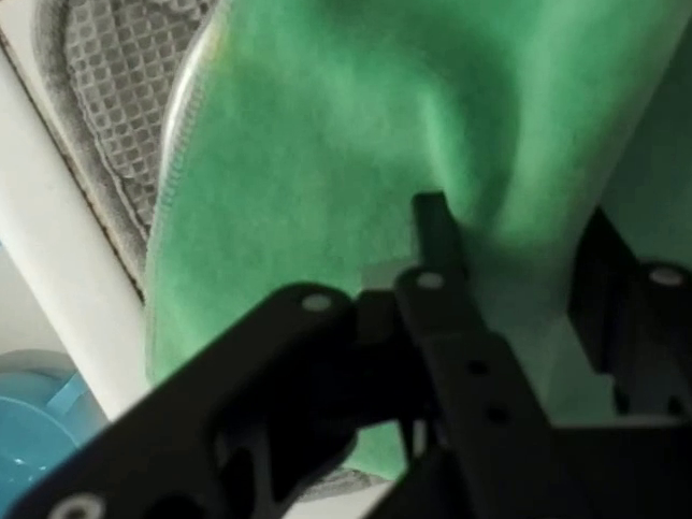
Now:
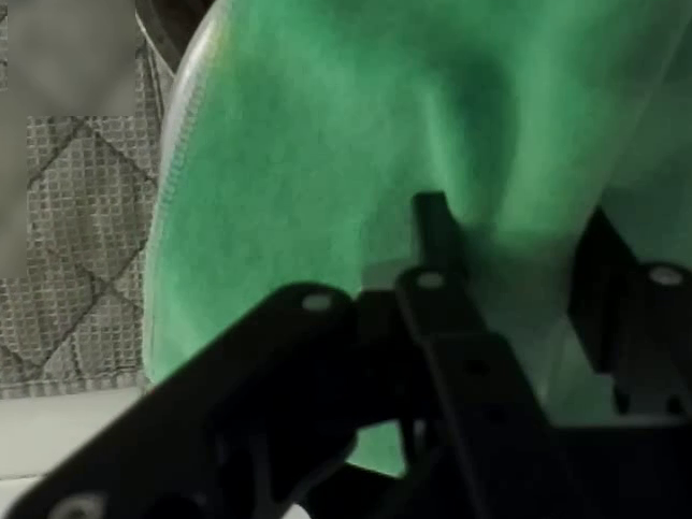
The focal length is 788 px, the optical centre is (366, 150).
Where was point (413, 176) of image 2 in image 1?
moved
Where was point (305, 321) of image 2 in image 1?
on the gripper
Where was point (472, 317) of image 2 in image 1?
on the gripper
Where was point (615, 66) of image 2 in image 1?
moved
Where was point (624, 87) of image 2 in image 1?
moved
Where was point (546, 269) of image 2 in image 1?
moved
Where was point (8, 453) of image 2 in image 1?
hidden
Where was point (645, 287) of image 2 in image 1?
on the gripper
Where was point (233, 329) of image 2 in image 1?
on the gripper
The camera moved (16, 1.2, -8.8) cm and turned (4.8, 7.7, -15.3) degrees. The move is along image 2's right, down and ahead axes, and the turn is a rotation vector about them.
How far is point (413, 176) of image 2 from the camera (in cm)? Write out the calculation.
Match in image 1: it moved, so can't triangulate
Depth by eye ≈ 16.0 cm
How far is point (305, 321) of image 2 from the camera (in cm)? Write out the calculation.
Match in image 1: it moves with the camera, so can't triangulate
Depth by eye ≈ 11.4 cm
